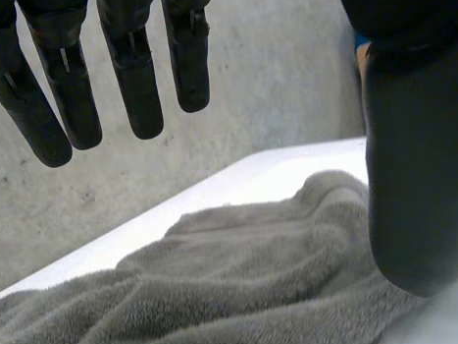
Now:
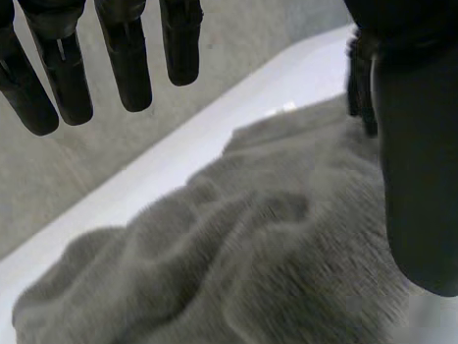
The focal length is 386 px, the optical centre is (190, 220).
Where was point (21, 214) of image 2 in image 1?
out of view
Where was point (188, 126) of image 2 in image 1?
[131, 226]
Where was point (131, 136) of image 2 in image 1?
[60, 230]
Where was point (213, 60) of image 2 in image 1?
[169, 157]
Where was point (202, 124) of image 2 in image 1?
[146, 228]
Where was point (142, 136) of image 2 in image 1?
[73, 231]
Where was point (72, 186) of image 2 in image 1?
out of view
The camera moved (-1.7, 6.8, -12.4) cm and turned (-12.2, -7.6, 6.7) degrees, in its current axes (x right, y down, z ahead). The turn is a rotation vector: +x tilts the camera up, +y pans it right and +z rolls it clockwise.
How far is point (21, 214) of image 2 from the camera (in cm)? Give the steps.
Same point in image 1: out of view, so can't triangulate
Depth ≈ 69.8 cm
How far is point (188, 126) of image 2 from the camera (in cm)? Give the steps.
Same point in image 1: (131, 226)
Lens distortion: small
Corrected for the turn = (131, 226) rotated by (12.2, 7.6, -6.7) degrees = (178, 147)
Parallax in y = 147 - 126 = 21 px
Pixels from centre = 147 - 220 = -73 px
Depth = (focal length · move down - pixels from centre · move ahead) / parallax = (386 · 6.8 - (-73) · (-12.4)) / 21 = (2624.8 - 905.2) / 21 = 1719.6 / 21 = 81.9 cm
